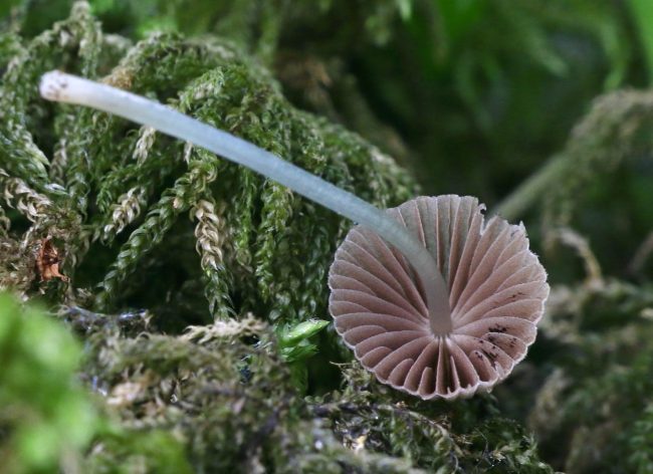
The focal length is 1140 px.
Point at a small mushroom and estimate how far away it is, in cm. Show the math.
Position in the image: (390, 264)
Edges: (52, 71), (522, 348)
Size in pixels = √((522 - 52)² + (348 - 71)²) = 546 px
Actual size ≈ 4.1 cm
Distance = focal length · actual size / size in pixels = 1140 · 4.1 / 546 = 8.6 cm
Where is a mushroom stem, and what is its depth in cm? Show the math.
Position in the image: (266, 168)
Edges: (52, 71), (447, 291)
Size in pixels = √((447 - 52)² + (291 - 71)²) = 452 px
Actual size ≈ 3.1 cm
Distance = focal length · actual size / size in pixels = 1140 · 3.1 / 452 = 7.8 cm
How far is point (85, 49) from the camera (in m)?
0.100
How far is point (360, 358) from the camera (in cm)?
8.3
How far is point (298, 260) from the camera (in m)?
0.092
